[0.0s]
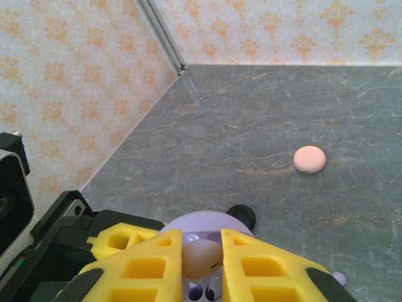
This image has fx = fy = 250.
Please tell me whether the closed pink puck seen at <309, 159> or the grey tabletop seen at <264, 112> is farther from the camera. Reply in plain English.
Probably the grey tabletop.

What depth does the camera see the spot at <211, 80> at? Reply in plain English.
It's about 27.4 in away.

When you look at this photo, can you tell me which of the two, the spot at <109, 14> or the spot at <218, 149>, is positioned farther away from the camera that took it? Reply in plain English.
That would be the spot at <109, 14>.

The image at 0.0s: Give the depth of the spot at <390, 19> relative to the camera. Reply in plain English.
Around 17.4 in.

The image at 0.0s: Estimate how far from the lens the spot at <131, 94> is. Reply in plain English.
Depth: 29.9 in.

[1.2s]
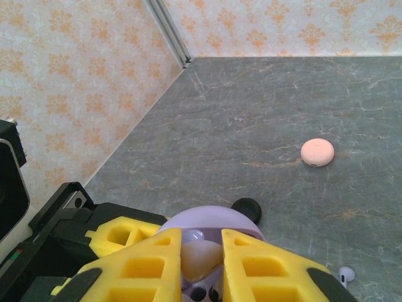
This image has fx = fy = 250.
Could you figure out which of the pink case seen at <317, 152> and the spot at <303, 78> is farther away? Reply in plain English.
The spot at <303, 78>, by depth.

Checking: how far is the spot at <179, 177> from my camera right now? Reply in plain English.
About 19.6 in.

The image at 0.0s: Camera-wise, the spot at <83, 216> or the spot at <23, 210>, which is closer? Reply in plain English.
The closer one is the spot at <23, 210>.

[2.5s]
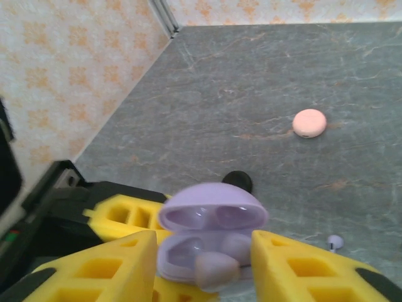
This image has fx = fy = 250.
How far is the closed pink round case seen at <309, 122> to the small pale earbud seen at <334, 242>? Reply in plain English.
Somewhere around 6.9 in.

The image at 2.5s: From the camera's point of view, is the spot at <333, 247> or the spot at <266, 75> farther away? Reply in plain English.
It would be the spot at <266, 75>.

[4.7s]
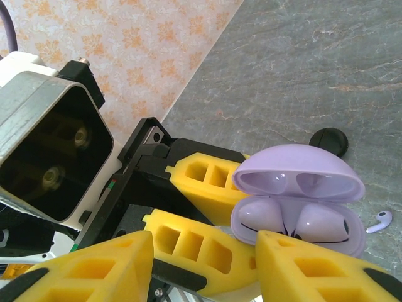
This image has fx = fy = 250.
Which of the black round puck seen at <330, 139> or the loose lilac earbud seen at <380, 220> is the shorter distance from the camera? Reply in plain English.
the loose lilac earbud

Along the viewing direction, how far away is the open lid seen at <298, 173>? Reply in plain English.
Somewhere near 3.4 in.

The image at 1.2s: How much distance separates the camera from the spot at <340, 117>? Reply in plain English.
The depth is 16.9 in.

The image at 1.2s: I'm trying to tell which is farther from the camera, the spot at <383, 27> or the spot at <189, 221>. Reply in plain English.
The more distant is the spot at <383, 27>.

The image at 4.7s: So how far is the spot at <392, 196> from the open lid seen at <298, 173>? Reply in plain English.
Looks like 10.6 in.

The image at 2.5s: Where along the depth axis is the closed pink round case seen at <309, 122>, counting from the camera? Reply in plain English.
Depth: 14.9 in.

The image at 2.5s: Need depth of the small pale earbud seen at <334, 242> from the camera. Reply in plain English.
11.4 in from the camera.

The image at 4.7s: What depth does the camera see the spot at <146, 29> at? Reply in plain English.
Around 24.5 in.

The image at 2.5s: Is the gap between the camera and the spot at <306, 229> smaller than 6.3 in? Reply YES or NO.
NO.

